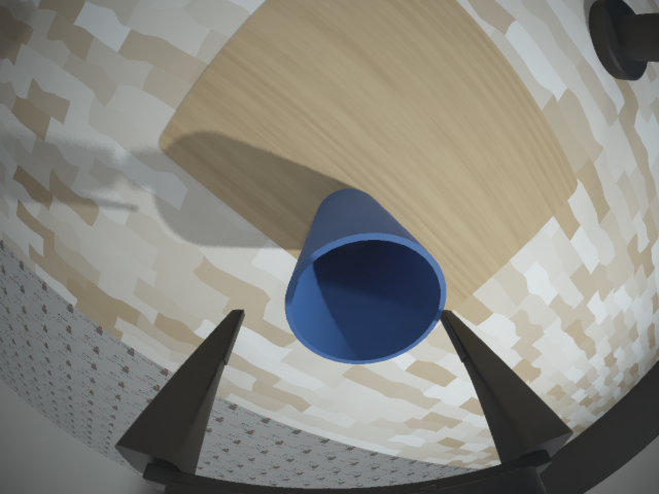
[INFO] the cup seen at (362, 284) depth estimate: 20.6 cm
[INFO] measured depth of the surface at (271, 60): 18.2 cm
[INFO] the cup seen at (362, 284) to the surface at (507, 296) dist: 18.5 cm
[INFO] range the surface at (211, 81) to the surface at (128, 20): 10.6 cm
